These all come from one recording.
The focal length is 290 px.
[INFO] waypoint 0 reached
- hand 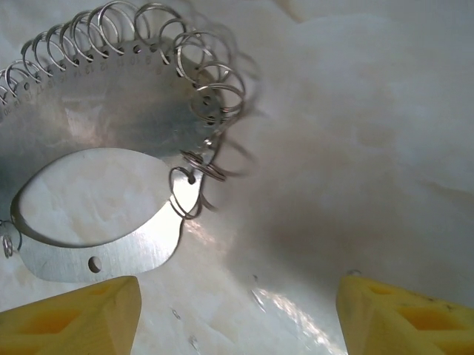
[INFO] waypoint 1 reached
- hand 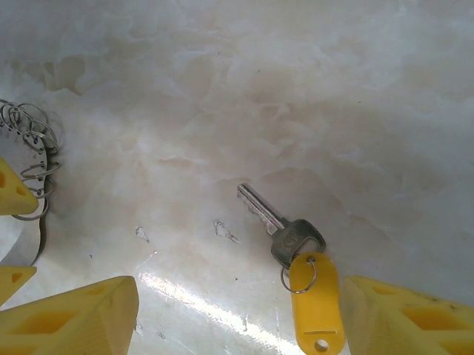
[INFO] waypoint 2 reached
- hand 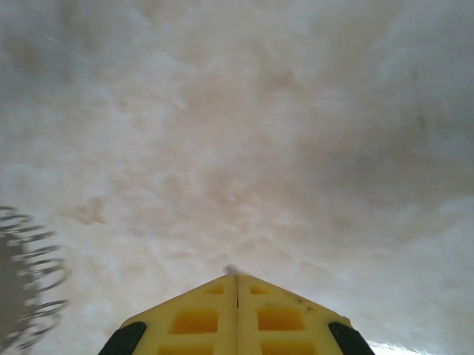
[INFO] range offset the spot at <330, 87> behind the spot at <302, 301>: 9.8 centimetres
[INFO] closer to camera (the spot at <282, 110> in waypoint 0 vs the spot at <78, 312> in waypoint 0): the spot at <78, 312> in waypoint 0
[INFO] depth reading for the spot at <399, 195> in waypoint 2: 15.2 centimetres
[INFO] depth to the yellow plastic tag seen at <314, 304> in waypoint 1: 13.4 centimetres
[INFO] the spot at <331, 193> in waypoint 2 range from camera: 16.9 centimetres
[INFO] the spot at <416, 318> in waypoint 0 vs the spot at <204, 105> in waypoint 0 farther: the spot at <204, 105> in waypoint 0
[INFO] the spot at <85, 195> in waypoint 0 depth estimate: 15.9 centimetres
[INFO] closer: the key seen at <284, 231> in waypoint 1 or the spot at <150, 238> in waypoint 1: the key seen at <284, 231> in waypoint 1
